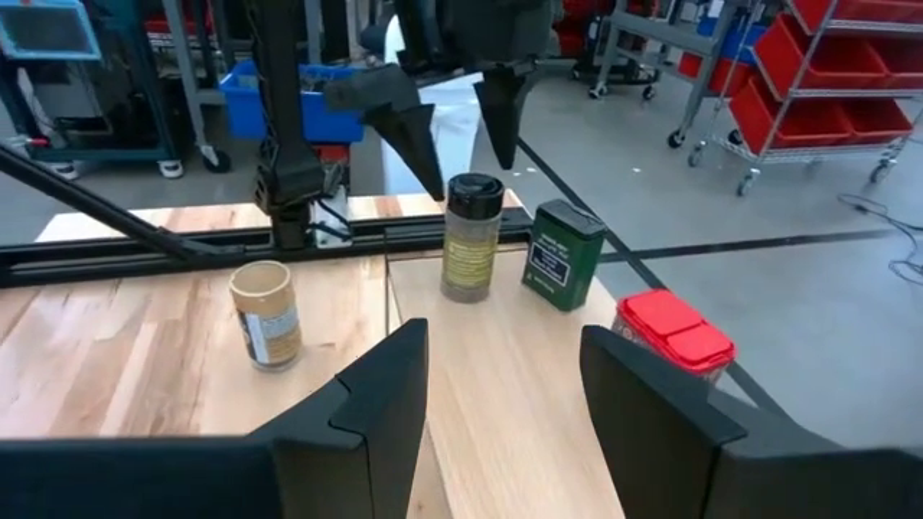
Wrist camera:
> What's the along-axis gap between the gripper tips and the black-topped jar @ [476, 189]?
26.3 cm
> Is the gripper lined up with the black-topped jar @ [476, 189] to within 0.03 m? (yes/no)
yes
